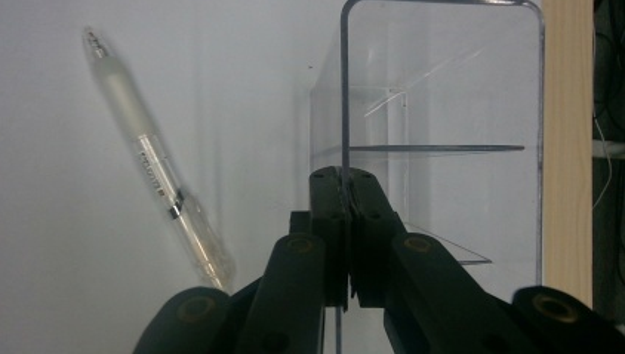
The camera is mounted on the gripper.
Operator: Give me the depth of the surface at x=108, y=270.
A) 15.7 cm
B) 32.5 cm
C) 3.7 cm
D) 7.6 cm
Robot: A) 15.7 cm
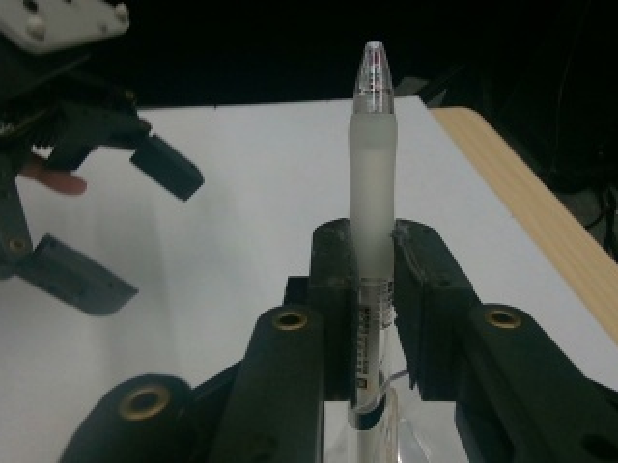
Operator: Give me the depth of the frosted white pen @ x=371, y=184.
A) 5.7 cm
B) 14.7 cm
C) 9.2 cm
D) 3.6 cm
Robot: C) 9.2 cm
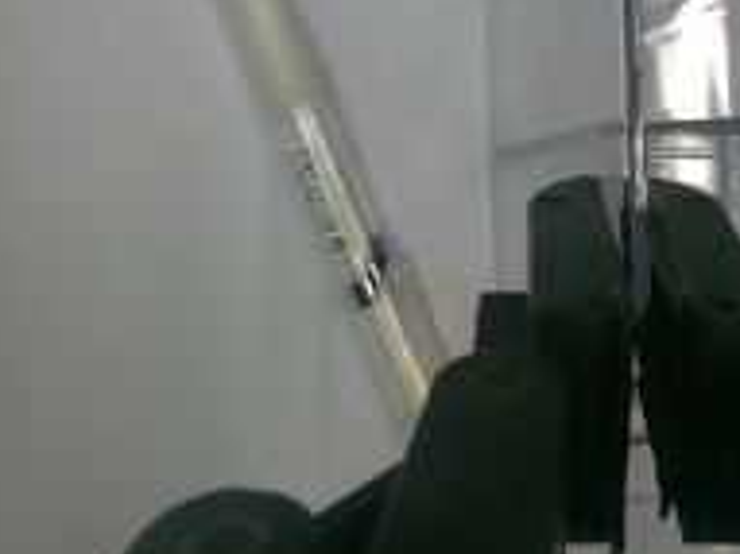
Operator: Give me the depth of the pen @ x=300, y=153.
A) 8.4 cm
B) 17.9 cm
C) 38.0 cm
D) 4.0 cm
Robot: B) 17.9 cm
